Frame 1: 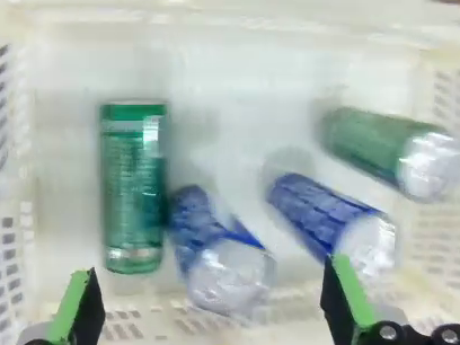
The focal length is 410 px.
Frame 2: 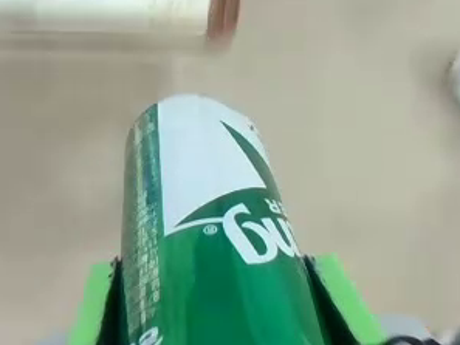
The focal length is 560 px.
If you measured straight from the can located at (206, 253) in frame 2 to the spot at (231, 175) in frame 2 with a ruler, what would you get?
around 0.032m
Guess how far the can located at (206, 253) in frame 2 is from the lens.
around 0.127m
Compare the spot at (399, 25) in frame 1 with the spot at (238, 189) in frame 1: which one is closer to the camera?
the spot at (399, 25) in frame 1
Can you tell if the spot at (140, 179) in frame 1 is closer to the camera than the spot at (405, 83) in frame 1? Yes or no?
yes
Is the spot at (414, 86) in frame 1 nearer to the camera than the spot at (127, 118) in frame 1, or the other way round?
the spot at (127, 118) in frame 1
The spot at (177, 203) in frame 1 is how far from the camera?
around 0.318m
